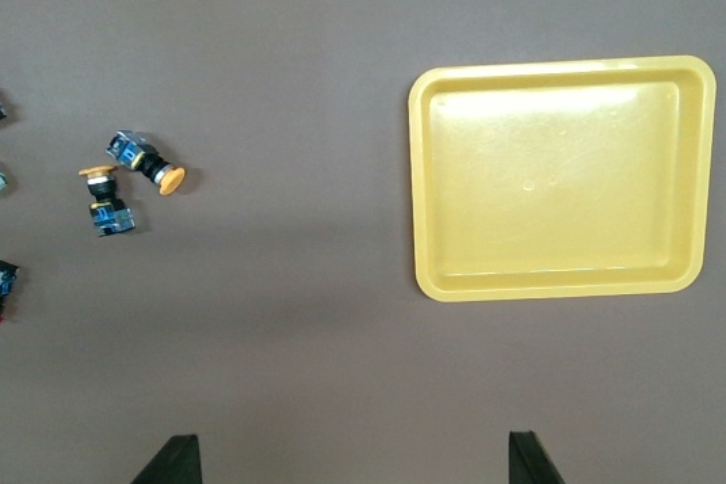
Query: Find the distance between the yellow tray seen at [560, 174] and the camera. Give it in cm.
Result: approx. 61 centimetres
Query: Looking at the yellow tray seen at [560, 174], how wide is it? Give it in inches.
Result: approx. 13 inches
